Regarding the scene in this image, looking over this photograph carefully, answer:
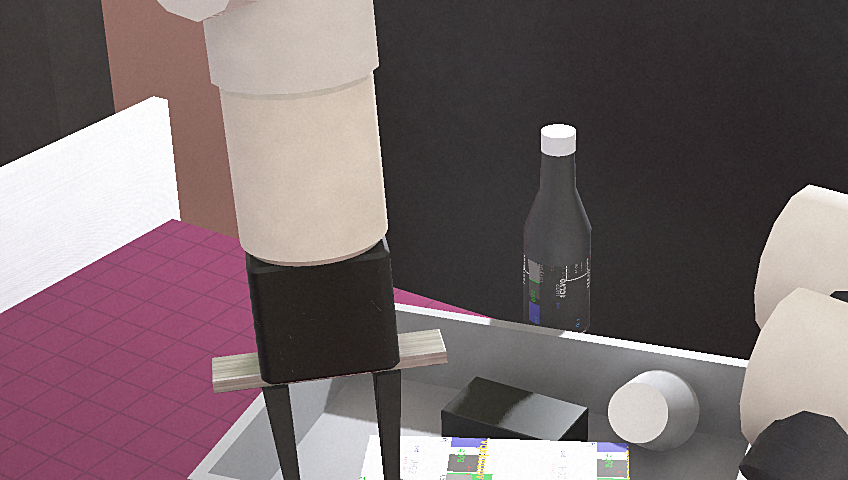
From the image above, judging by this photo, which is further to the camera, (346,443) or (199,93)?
(199,93)

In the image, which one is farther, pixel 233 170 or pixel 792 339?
pixel 792 339

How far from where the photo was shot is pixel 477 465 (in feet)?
3.974

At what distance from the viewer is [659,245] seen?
1.710 m

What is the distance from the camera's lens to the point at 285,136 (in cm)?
56.7

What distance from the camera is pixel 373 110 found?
0.586 meters

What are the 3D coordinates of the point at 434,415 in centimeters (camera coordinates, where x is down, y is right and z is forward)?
(15.4, 0.9, 139.6)

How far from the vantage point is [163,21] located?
467.9 cm

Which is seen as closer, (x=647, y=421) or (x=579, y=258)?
(x=647, y=421)

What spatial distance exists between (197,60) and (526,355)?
10.263 ft

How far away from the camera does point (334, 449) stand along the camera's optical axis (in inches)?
53.30

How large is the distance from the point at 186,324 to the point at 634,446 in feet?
1.545

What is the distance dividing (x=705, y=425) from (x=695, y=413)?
43mm

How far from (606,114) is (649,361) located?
410 mm

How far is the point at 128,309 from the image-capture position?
1588 millimetres

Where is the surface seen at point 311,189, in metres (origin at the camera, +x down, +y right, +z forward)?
(-0.018, -0.041, 0.575)

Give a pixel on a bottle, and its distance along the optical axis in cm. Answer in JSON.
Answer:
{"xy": [557, 241], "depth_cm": 138.8}

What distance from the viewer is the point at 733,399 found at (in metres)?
1.334
